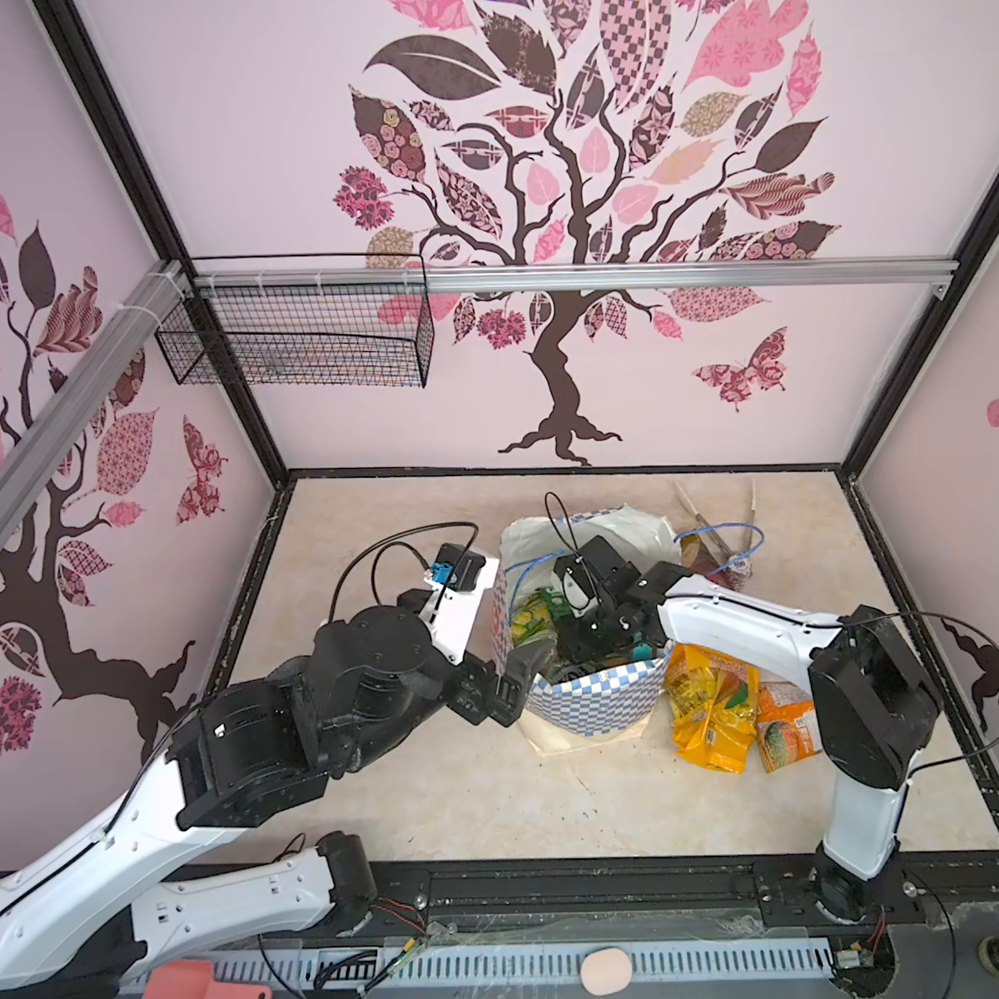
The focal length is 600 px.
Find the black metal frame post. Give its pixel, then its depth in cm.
(121, 133), 76.8 cm
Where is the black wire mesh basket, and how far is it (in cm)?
(313, 315), 95.7 cm
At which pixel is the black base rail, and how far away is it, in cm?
(916, 947), 72.6 cm
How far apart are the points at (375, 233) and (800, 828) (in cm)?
104.3
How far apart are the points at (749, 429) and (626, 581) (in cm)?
64.1
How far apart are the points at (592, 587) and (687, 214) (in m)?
0.580
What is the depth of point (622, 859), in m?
0.793
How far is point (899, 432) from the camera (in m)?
1.142
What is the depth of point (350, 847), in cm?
68.7
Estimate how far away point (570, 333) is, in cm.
105.5
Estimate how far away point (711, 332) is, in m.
1.053
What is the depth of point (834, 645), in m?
0.519
